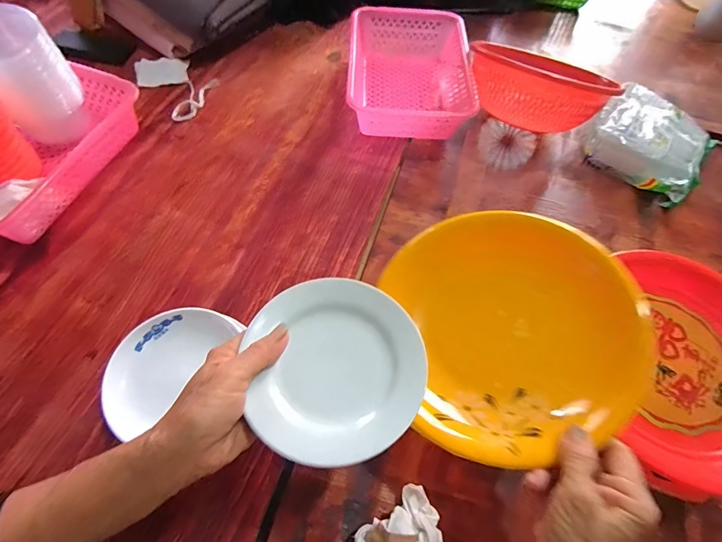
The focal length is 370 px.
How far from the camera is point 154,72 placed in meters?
0.70

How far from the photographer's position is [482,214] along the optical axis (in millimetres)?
403

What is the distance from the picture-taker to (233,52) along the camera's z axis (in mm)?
731

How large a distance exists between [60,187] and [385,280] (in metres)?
0.47

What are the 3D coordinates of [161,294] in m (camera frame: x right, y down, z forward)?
(-0.270, 0.031, 0.494)

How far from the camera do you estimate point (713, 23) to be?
96.0 cm

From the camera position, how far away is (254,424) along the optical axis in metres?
0.27

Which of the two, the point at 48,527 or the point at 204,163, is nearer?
the point at 48,527

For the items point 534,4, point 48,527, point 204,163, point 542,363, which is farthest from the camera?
point 534,4

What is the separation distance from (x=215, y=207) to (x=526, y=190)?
0.52 m

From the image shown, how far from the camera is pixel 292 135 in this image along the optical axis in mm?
648

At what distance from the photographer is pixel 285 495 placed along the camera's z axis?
0.39 m

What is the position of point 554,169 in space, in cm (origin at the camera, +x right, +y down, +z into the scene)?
(35.9, -18.8, 69.2)

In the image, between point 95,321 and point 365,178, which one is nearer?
point 95,321

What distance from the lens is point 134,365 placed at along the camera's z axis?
394mm

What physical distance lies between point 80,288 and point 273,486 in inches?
14.20

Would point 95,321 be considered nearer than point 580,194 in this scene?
Yes

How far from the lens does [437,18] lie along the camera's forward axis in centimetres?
73.8

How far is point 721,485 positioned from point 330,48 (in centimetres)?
90.0

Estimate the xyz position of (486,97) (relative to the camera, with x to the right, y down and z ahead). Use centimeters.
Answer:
(23.3, -32.3, 69.2)

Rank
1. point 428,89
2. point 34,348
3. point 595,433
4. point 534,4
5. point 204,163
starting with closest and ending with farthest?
point 595,433, point 34,348, point 204,163, point 428,89, point 534,4

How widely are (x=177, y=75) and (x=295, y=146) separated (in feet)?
0.97

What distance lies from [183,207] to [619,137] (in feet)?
2.41
